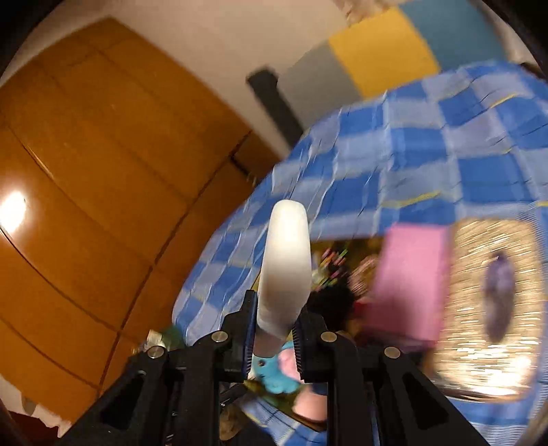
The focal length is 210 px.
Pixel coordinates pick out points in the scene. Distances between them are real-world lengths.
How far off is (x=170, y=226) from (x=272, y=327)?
3.399 ft

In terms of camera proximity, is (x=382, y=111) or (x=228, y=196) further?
(x=228, y=196)

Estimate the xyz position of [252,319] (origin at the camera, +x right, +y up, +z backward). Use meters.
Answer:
(-0.009, -0.035, -0.089)

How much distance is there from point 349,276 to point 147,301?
93.0 cm

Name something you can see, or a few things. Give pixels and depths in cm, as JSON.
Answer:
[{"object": "white sponge block", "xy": [286, 260], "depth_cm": 7.6}]

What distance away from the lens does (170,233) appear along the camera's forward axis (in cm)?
97.9

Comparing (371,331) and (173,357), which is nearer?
(173,357)

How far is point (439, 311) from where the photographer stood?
125mm

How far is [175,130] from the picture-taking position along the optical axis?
1016 mm

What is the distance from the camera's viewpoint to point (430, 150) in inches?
14.55

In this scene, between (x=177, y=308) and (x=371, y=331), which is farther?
(x=177, y=308)

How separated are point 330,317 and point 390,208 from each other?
234mm

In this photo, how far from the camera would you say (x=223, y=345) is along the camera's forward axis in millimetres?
70

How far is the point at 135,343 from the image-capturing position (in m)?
0.77

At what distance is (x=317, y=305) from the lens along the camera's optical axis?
310 millimetres

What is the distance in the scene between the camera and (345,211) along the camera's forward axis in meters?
0.45

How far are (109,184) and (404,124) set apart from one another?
120.3 centimetres

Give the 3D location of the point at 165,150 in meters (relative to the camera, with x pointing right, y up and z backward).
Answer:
(-0.589, 0.489, -0.978)
